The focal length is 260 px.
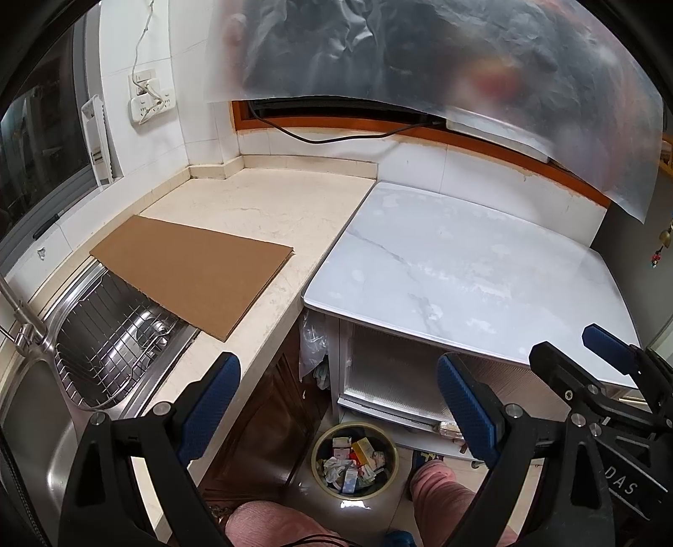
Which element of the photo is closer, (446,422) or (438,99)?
(438,99)

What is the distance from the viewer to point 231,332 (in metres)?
0.271

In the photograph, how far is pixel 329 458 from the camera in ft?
2.303

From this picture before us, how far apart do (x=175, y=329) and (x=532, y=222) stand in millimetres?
719

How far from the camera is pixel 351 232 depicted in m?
0.415

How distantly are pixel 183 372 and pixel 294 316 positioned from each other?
155 millimetres

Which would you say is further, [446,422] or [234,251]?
[446,422]

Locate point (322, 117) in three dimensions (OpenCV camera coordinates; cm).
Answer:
(-3.0, -38.4, 50.5)

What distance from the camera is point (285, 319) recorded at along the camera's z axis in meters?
0.307

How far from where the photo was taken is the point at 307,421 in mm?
632

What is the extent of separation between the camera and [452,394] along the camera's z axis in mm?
90

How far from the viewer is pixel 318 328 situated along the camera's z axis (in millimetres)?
382

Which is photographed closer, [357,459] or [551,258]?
[551,258]

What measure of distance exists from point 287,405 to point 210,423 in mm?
428

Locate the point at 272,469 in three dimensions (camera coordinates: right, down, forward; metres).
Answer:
(-0.143, 0.415, 0.464)

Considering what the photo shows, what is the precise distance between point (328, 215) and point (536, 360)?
0.402m

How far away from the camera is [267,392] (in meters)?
0.363
